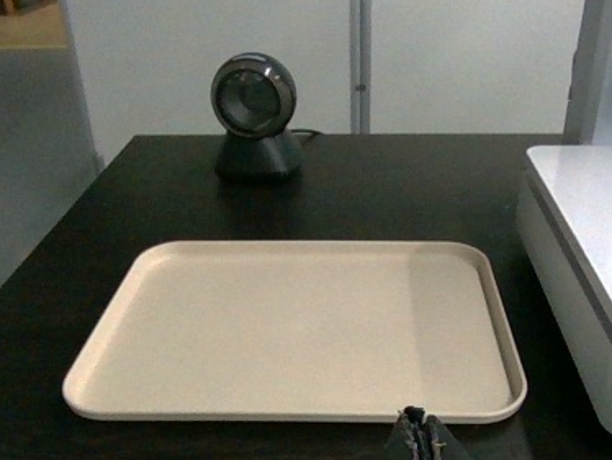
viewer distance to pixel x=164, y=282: 562mm.
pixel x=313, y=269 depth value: 569mm.
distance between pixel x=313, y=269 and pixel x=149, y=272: 140mm.
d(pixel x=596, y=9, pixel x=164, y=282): 474mm.
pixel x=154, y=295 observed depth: 544mm.
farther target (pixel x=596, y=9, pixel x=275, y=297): Pixel x=596, y=9.
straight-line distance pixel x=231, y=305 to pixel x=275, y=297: 36mm.
